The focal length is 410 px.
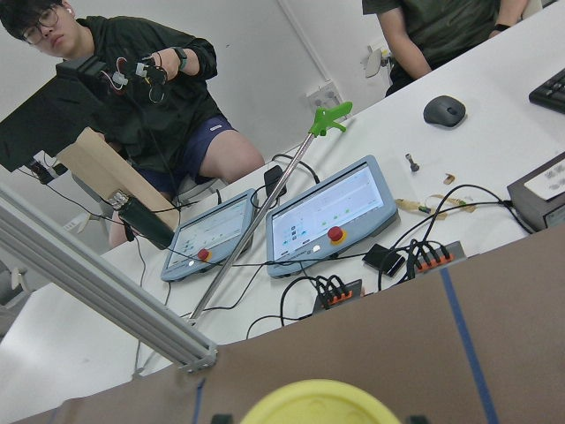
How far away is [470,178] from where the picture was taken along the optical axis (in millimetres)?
753

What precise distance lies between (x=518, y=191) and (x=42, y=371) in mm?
1298

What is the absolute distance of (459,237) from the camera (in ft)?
2.226

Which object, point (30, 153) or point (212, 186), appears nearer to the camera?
point (30, 153)

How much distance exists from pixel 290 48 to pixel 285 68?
0.379 ft

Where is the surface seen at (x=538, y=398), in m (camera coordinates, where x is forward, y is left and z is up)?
(0.382, -0.241, -0.177)

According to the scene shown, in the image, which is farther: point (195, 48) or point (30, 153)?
point (195, 48)

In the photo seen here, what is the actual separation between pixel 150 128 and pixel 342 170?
827mm

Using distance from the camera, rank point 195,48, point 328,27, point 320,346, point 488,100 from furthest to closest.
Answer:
point 328,27, point 195,48, point 488,100, point 320,346

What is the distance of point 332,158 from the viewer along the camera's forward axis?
1.066 metres

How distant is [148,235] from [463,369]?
1.011 meters

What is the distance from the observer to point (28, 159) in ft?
3.862

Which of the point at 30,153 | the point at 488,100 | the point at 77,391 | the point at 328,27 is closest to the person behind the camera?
the point at 488,100

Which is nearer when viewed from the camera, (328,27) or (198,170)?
(198,170)

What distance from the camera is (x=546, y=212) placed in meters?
0.544

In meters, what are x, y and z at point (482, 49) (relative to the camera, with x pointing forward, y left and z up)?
(1.003, -0.490, 0.396)

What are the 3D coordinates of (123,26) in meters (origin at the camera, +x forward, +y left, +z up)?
(1.444, 0.568, 0.651)

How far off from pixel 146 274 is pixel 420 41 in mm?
1197

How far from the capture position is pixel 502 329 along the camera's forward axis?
0.443m

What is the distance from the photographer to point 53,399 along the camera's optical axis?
1052 millimetres

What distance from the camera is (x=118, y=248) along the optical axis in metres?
1.483

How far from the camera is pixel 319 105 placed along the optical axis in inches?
95.52

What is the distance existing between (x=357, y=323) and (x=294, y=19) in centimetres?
197.7
